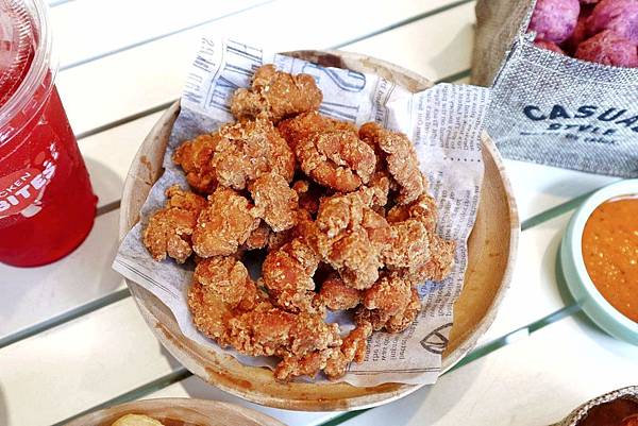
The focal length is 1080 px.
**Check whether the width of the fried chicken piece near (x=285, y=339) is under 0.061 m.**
yes

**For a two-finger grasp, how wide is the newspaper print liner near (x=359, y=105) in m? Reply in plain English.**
About 0.195 m.

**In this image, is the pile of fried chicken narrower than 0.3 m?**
yes

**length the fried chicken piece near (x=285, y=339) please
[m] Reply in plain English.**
That's around 0.060 m.

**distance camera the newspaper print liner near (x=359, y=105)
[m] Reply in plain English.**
I'd estimate 0.693 m.

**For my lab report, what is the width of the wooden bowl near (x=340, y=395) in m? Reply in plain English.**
Maybe 0.224 m.

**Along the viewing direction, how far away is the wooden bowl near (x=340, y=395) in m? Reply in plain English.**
0.602 m or so.

